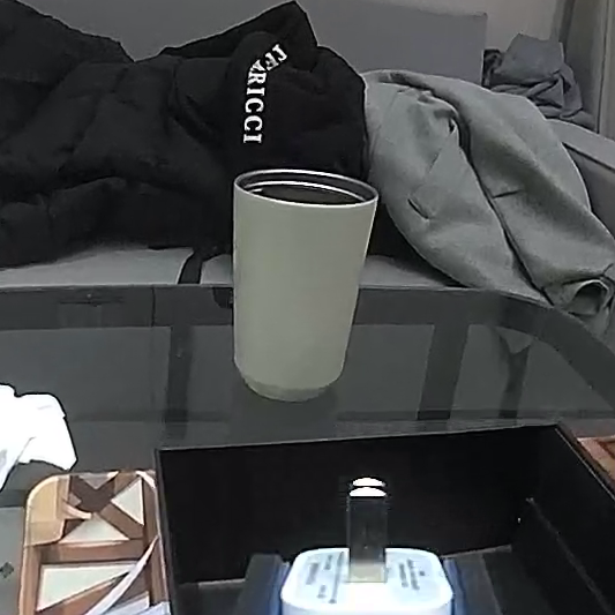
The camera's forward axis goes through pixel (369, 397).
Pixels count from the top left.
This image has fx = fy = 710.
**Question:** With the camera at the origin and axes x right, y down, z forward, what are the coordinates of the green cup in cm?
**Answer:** -3.8, -6.2, 40.0

